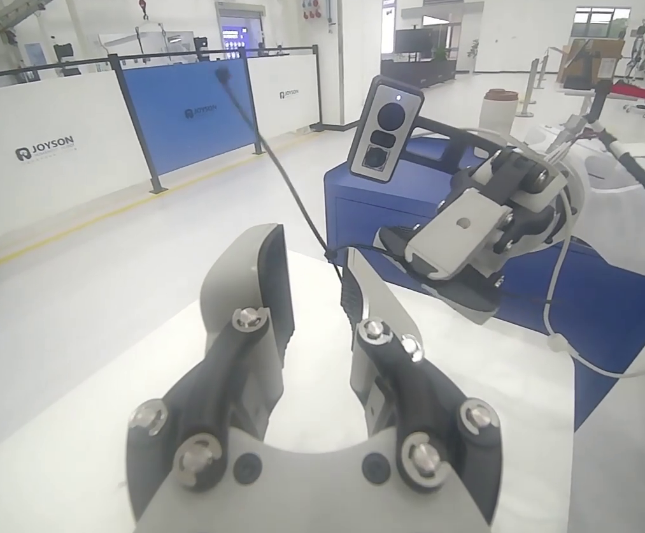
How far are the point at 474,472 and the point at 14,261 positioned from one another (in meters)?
3.073

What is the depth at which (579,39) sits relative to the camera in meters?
2.042

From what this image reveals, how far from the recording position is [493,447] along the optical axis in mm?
66

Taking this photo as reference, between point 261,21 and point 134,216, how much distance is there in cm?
401.7

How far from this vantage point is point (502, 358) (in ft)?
1.440

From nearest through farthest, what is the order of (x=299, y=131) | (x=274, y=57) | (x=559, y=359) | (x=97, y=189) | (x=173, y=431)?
(x=173, y=431)
(x=559, y=359)
(x=97, y=189)
(x=274, y=57)
(x=299, y=131)

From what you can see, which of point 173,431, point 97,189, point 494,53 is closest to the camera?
point 173,431

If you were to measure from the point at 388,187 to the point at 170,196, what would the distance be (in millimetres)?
2794

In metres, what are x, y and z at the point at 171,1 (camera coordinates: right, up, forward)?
(-2.216, 3.875, 4.113)

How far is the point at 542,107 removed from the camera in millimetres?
3822

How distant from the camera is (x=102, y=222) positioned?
98.81 inches

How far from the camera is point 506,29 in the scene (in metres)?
5.003

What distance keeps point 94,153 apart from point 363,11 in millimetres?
3633

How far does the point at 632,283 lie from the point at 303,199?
2.285 metres

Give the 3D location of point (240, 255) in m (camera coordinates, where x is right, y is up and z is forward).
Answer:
(-0.028, 0.004, 0.104)

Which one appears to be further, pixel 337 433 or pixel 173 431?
pixel 337 433

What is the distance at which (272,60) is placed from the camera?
3.531 m

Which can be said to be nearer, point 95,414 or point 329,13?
point 95,414

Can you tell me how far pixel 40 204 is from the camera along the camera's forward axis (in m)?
2.322

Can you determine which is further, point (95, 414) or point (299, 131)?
point (299, 131)

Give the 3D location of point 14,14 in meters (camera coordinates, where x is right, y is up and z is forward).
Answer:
(-4.316, 3.510, 3.616)

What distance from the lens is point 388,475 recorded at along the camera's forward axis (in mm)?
61

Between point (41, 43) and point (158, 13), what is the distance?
1739mm
